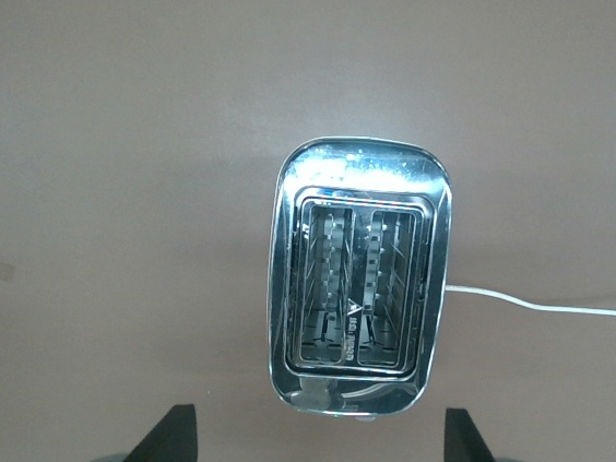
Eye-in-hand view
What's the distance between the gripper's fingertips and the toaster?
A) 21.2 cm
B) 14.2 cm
A
